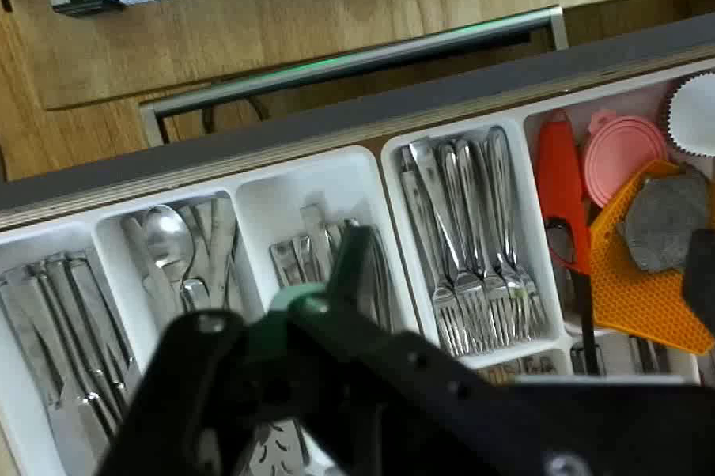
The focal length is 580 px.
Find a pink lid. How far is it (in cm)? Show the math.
Pixel: (626, 153)
Edges: (583, 172), (650, 120)
Apparent size = √((650 - 583)² + (172 - 120)²) = 85 px
True size ≈ 8.2 cm
Distance from the camera = focal length × true size / apparent size = 580 × 8.2 / 85 = 56.0 cm
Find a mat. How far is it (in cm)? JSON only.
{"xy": [648, 310], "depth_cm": 54.1}
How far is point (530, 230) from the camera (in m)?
0.53
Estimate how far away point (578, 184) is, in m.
0.52
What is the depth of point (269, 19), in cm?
47.6
